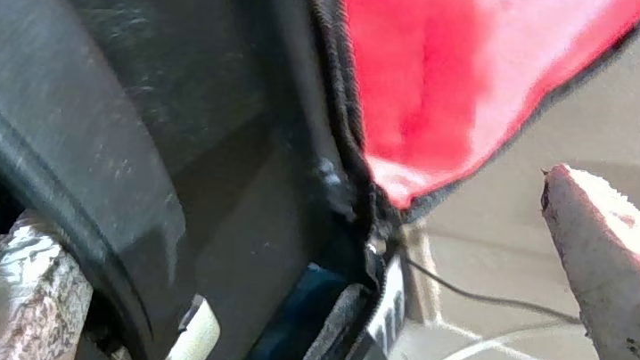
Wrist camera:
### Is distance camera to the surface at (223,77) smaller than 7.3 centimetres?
no

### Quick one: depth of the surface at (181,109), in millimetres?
157 millimetres

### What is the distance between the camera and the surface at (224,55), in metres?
0.166 metres

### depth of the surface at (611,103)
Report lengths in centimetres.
35.6 centimetres

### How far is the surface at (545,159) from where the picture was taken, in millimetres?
420 millimetres

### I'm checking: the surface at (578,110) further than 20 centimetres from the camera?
yes

